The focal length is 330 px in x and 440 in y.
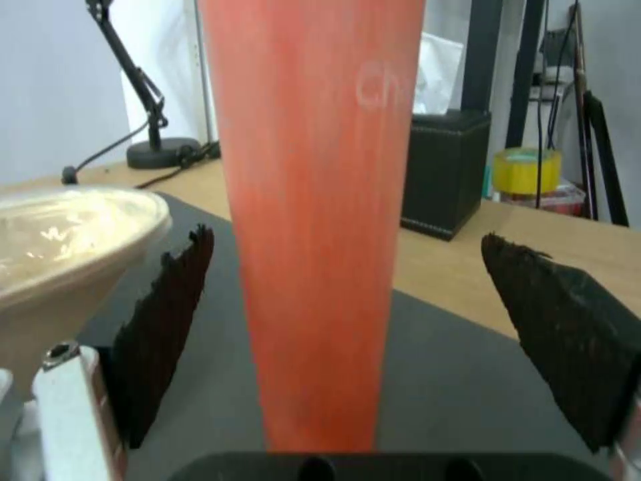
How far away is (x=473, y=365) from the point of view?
21.0 cm

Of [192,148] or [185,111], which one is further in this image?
[185,111]

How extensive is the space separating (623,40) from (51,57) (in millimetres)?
2627

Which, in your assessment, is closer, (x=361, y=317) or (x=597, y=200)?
(x=361, y=317)

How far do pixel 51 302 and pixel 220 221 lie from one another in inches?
10.34

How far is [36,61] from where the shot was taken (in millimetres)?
872

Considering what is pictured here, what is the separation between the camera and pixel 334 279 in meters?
0.11

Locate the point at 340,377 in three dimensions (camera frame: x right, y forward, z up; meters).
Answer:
(0.008, 0.123, -0.040)

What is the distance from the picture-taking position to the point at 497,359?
213 millimetres

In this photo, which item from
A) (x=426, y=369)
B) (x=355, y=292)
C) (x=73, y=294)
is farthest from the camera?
(x=426, y=369)

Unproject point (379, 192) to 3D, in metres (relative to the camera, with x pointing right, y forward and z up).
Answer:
(0.019, 0.105, 0.011)

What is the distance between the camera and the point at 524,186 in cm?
61.6

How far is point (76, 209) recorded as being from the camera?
0.24 metres

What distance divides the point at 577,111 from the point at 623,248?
1.93m

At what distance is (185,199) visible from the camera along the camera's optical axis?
1.607 ft

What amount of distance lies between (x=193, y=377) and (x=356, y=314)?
0.462ft

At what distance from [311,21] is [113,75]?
3.893 feet

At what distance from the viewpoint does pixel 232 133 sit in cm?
10.0

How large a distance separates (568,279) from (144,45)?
1073 millimetres

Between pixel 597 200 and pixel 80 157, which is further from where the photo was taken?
pixel 597 200

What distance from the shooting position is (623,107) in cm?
184.2

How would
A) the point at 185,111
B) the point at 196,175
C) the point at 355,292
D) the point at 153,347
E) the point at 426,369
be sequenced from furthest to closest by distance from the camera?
the point at 185,111
the point at 196,175
the point at 426,369
the point at 355,292
the point at 153,347

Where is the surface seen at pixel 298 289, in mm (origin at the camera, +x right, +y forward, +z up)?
(-7, 107, -12)
